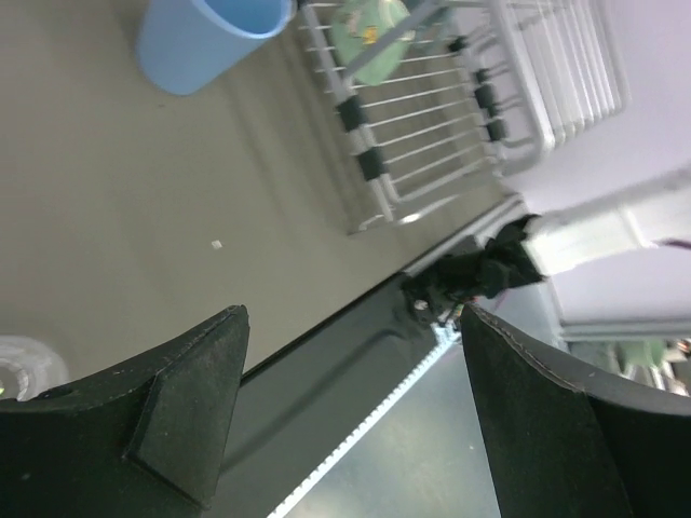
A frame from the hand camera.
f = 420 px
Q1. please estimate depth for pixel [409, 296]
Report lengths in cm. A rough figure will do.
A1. I'd say 55 cm.

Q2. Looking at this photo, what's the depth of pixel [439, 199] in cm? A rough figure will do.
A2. Looks like 44 cm.

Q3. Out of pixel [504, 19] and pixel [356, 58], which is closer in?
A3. Going with pixel [504, 19].

